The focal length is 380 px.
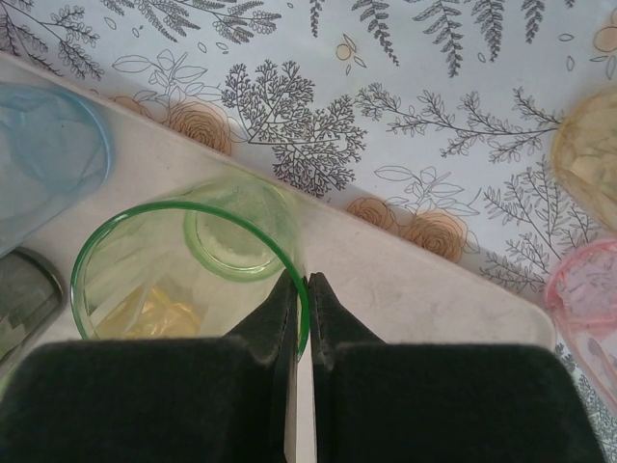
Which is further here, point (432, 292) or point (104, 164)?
point (432, 292)

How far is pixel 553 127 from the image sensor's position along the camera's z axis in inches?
7.68

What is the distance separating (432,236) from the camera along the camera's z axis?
0.221 m

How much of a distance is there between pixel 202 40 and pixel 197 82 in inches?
0.82

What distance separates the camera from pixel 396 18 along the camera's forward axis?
0.596 ft

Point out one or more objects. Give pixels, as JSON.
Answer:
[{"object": "green glass", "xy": [228, 234]}]

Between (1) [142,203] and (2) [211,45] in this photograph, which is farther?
(1) [142,203]

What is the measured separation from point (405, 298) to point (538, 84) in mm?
136

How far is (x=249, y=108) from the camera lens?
0.202 meters

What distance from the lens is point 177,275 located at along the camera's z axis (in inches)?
7.21

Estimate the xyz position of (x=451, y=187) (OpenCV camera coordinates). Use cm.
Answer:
(7.9, -2.4, 21.0)

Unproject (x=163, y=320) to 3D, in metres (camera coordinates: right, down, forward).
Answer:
(-0.064, 0.039, 0.164)

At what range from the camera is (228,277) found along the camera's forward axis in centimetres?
21.3

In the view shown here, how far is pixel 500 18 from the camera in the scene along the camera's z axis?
0.586ft

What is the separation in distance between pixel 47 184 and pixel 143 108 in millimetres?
72

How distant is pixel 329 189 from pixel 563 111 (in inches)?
4.99

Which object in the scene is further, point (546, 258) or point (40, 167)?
point (546, 258)

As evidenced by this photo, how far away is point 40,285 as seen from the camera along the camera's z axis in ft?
0.744
